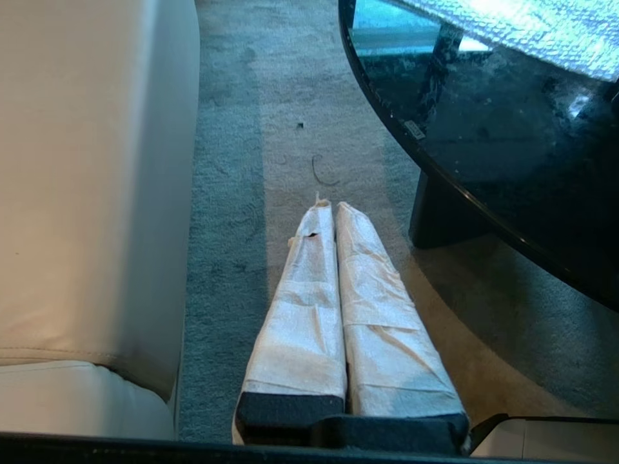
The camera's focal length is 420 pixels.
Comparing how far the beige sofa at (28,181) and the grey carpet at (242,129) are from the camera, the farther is the grey carpet.
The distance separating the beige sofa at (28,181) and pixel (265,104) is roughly 75.4 centimetres.
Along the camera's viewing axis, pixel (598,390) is 72.3 centimetres out.
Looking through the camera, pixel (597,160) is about 41.3 centimetres away.
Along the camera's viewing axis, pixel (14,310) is 32.8 centimetres out.
